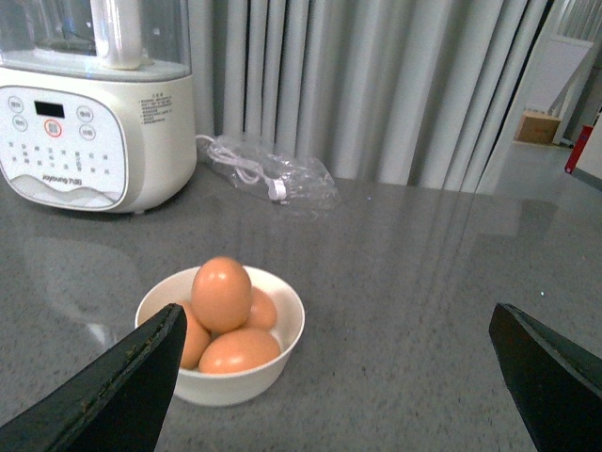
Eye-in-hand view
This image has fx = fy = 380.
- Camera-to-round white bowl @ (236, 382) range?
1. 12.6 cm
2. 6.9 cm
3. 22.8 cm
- 3. 22.8 cm
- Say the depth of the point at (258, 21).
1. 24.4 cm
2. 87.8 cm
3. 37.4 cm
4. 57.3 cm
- 4. 57.3 cm
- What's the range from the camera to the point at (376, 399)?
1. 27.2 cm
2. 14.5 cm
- 1. 27.2 cm
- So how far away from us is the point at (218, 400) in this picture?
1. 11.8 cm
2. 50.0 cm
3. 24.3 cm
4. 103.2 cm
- 3. 24.3 cm
